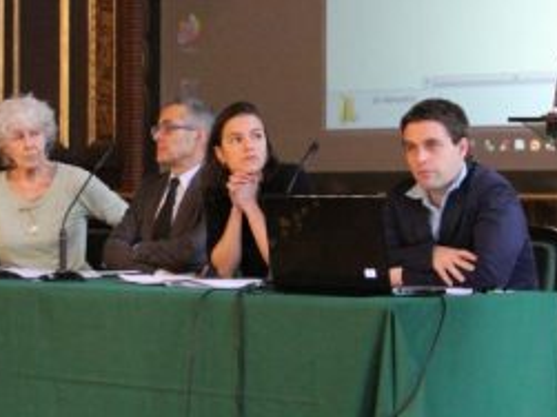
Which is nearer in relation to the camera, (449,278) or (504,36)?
(449,278)

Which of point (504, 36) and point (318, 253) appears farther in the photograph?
point (504, 36)

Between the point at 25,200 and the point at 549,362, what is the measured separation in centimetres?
189

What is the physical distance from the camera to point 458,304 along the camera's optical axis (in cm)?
307

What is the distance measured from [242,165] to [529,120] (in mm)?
1467

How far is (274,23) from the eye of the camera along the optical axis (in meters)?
6.77

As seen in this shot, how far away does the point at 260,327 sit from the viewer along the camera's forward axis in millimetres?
3123

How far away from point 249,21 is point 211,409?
12.5ft

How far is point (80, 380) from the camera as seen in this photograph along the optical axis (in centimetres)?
339

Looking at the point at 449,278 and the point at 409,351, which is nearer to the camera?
the point at 409,351

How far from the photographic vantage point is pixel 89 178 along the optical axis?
15.1ft

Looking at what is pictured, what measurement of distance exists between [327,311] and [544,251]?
0.97m

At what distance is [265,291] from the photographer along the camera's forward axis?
3215 millimetres

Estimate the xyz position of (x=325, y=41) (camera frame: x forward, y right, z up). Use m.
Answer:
(6.60, 0.19, 0.67)

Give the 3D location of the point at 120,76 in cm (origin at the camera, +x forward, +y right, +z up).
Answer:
(822, -78, 66)

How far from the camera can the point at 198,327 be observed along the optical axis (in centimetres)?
321

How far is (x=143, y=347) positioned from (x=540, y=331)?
79 cm

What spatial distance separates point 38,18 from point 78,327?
4.94 metres

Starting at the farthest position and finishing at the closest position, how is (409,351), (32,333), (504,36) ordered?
(504,36) > (32,333) > (409,351)

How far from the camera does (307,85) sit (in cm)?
666

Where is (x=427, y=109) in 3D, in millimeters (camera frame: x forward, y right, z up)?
(3673, 327, 218)

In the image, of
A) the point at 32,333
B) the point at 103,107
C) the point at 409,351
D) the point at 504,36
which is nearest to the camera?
the point at 409,351

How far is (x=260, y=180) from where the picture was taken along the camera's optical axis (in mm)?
4143
